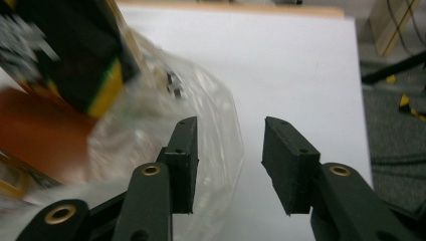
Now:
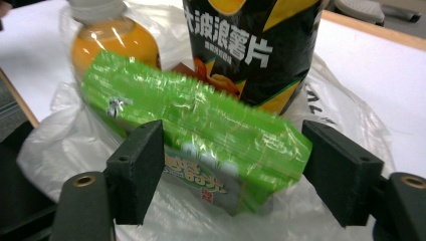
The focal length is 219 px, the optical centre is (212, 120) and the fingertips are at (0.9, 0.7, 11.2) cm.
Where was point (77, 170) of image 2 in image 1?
out of view
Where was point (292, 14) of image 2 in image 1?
out of view
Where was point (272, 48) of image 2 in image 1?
[38, 27]
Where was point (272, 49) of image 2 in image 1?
[40, 28]
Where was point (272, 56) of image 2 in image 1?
[51, 39]
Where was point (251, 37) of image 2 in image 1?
[7, 18]
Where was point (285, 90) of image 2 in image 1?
[110, 77]
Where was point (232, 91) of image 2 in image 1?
[56, 99]
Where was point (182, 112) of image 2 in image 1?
out of view
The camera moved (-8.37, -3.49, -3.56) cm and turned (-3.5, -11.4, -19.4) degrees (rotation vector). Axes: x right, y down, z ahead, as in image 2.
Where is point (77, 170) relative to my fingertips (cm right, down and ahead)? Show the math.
In image 1: out of view, so can't triangulate
Estimated depth ~ 22.4 cm
Right of the camera = (x - centre x) * depth / focal length = (77 - 212) * 22.4 / 219 = -13.8 cm
Down from the camera = (y - centre y) * depth / focal length = (170 - 120) * 22.4 / 219 = 5.1 cm
Offset = (right, down, depth) - fingertips = (-13.8, 5.1, 22.4) - (0.9, 0.7, 11.2) = (-14.7, 4.4, 11.2) cm
Would the fingertips close on that exact spot? no
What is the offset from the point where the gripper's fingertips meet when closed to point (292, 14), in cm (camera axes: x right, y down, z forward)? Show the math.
In image 1: out of view, so can't triangulate
Estimated depth ~ 13.8 cm
Right of the camera = (x - centre x) * depth / focal length = (292 - 212) * 13.8 / 219 = 5.0 cm
Down from the camera = (y - centre y) * depth / focal length = (14 - 120) * 13.8 / 219 = -6.7 cm
Offset = (right, down, depth) - fingertips = (5.0, -6.7, 13.8) - (0.9, 0.7, 11.2) = (4.1, -7.4, 2.6) cm
Would the fingertips close on that exact spot? no
